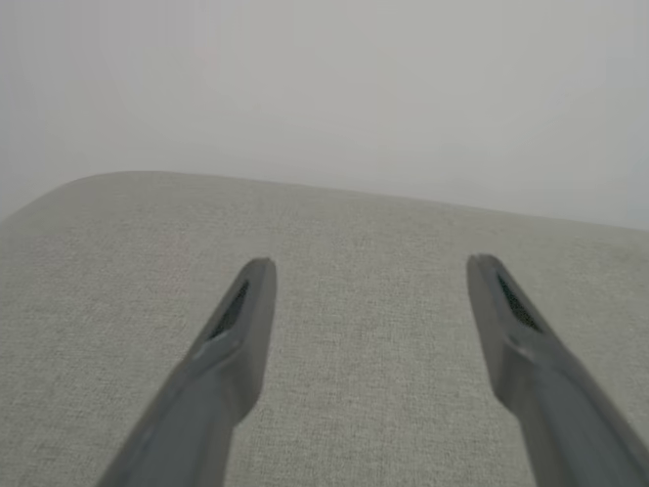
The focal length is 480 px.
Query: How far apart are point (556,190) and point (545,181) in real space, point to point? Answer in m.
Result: 0.023 m.
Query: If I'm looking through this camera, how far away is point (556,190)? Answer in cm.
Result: 66.8 cm.
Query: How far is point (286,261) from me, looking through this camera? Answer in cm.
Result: 38.2 cm.
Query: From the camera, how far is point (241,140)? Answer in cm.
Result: 67.8 cm.
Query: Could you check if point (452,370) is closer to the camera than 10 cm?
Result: No.
